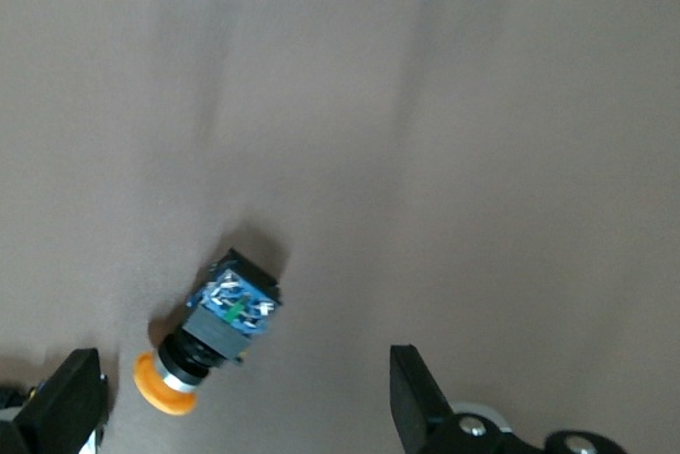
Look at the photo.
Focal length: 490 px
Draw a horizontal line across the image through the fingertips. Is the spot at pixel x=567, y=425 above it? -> no
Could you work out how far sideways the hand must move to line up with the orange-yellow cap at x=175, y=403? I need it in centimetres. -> left 4.0 centimeters
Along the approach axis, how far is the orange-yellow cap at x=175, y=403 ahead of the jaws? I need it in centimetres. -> about 7.3 centimeters
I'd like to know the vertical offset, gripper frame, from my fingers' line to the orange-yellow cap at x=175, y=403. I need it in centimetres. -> down 6.2 centimeters
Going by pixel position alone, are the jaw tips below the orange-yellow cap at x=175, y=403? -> no
